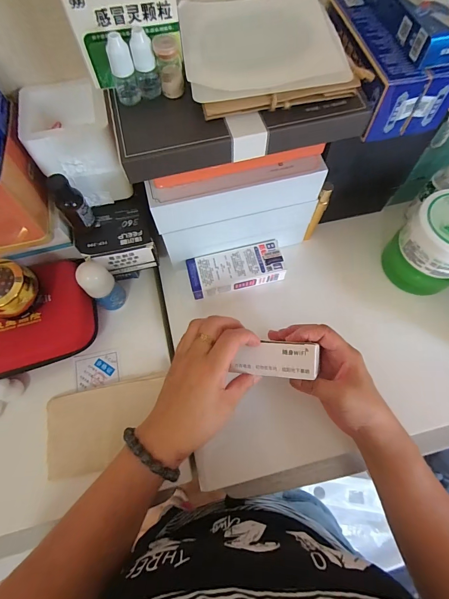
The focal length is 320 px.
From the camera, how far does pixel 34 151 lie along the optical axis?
32.3 centimetres

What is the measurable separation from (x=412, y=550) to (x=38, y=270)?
0.529 m

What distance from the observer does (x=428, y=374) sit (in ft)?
1.418

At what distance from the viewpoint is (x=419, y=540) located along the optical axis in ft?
1.022

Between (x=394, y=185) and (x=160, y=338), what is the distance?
1.309 ft

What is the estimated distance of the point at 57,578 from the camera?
269 millimetres

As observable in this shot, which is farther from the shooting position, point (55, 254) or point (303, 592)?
point (55, 254)

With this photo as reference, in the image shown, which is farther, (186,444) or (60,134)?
(60,134)

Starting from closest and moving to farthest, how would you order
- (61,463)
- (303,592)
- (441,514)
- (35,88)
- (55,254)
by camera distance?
(303,592) < (441,514) < (35,88) < (61,463) < (55,254)

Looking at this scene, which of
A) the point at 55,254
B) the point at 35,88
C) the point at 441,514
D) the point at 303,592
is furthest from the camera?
the point at 55,254

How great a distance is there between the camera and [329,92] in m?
0.287

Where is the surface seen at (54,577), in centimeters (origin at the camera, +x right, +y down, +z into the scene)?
(-14.4, 23.6, 26.9)

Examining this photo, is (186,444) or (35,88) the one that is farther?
(35,88)

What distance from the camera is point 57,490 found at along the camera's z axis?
0.375 meters

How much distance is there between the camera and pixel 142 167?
29.0cm

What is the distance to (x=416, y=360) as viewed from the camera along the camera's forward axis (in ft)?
1.440

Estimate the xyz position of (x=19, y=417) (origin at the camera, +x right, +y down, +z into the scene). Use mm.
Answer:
(-261, 150, 404)

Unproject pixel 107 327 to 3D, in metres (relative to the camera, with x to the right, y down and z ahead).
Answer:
(-0.164, 0.039, 0.443)

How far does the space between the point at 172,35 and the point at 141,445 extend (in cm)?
35.6

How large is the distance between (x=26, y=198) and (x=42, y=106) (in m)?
0.112

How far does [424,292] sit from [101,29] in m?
0.465

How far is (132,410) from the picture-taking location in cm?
39.3

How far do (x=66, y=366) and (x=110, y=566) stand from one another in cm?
23.1
